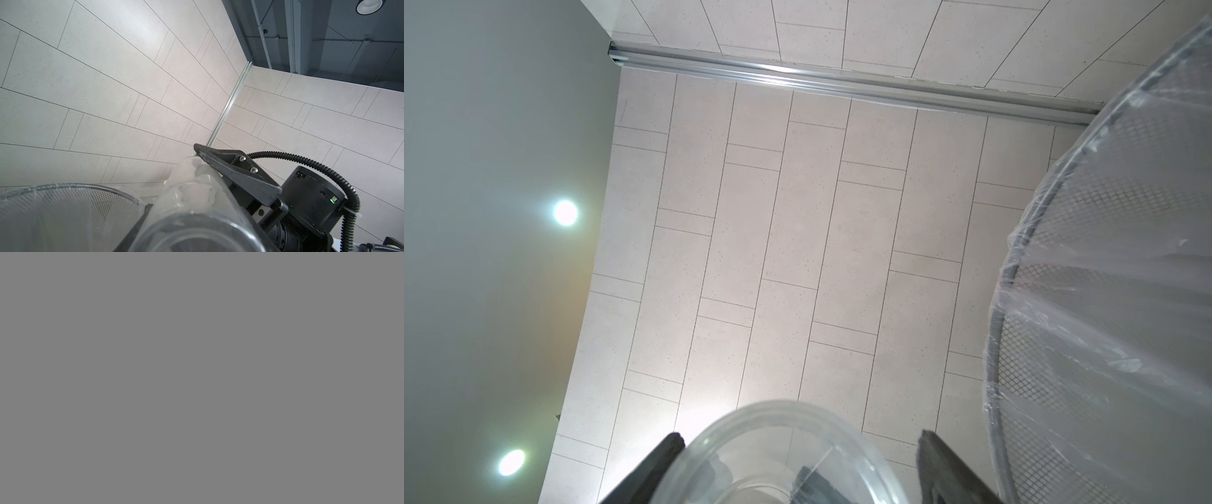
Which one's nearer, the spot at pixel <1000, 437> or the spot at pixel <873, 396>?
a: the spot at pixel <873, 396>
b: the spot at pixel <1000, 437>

b

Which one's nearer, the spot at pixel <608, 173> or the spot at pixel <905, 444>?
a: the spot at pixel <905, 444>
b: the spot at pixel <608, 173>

a

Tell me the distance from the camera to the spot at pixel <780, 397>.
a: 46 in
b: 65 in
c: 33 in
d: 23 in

d

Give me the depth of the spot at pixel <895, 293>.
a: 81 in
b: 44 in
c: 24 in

c

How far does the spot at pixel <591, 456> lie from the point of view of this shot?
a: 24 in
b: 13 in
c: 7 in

a

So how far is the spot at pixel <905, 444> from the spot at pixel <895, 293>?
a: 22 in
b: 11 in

b

